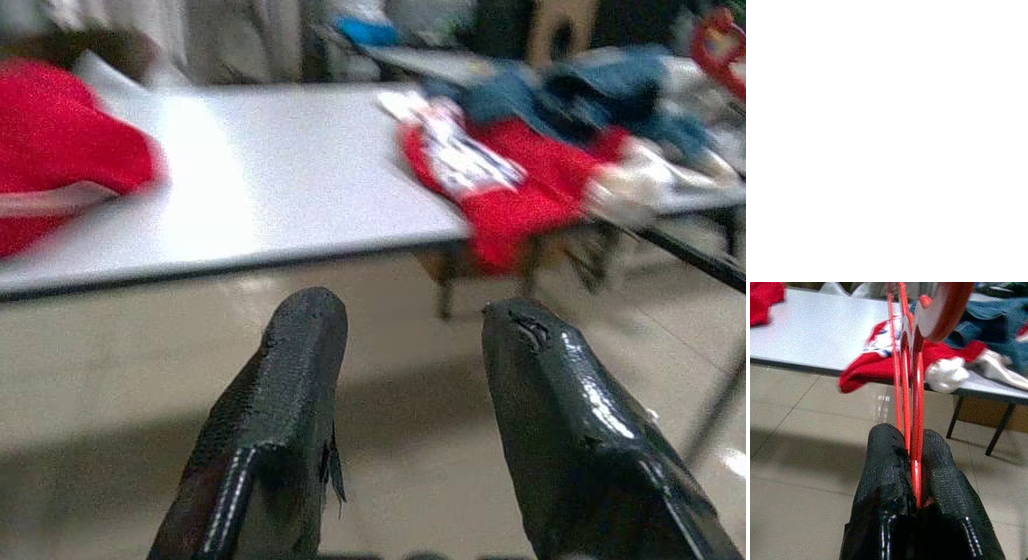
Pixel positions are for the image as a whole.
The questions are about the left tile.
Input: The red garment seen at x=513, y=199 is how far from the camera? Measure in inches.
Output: 18.0 in.
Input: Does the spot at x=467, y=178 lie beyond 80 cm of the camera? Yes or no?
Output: No.
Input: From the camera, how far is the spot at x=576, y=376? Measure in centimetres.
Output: 6.7 cm.
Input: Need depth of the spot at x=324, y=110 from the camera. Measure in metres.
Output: 0.872 m.
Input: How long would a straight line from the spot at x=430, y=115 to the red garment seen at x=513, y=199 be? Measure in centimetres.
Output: 21.7 cm.
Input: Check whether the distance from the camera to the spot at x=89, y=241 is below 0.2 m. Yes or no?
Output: No.
